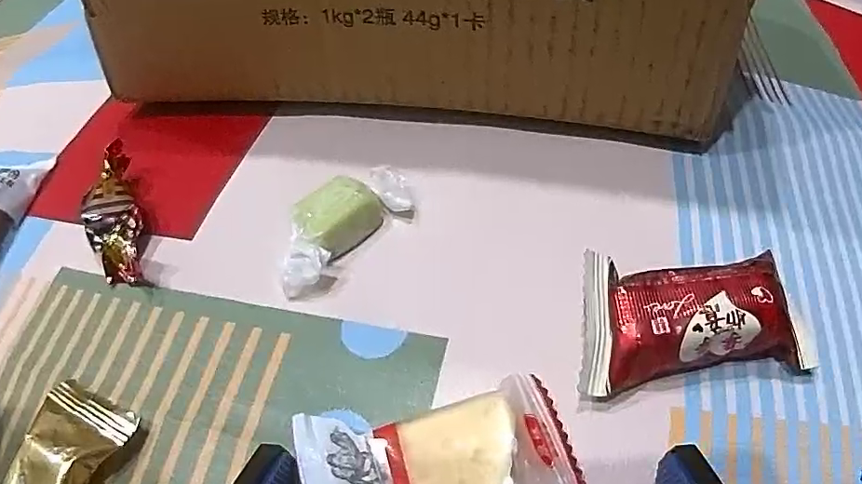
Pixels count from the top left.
[request] If the picture were rotated 90 degrees clockwise, would the pale green candy near <341, 212> appear above or below the red candy wrapper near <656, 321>?
[reply] Above
[request] In image coordinates where x increases rightward, what sign, positive or negative, does the horizontal displacement from the red candy wrapper to the pale green candy near <341, 212> have?
[reply] Negative
[request] If this photo were rotated 180 degrees, which would then sit nearer the bottom edge, the pale green candy near <341, 212> or the red candy wrapper?
[reply] The pale green candy
